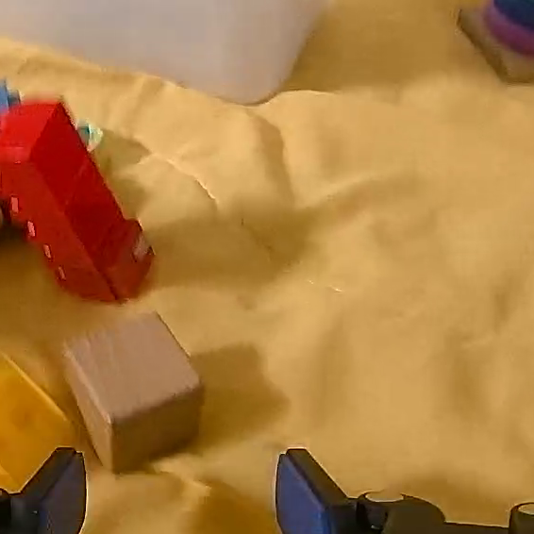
**Question:** Which direction, right or left, would you tug the yellow cloth located at (427, 252) to get it farther from the middle of the image?
**Answer:** right

**Question:** Is the horizontal gap from the wooden cube located at (135, 389) to the left edge bigger than half the image width?
**Answer:** no

**Question:** Once the photo is flipped top to bottom, which side of the frame holds the yellow cloth located at (427, 252), right or left?
**Answer:** right

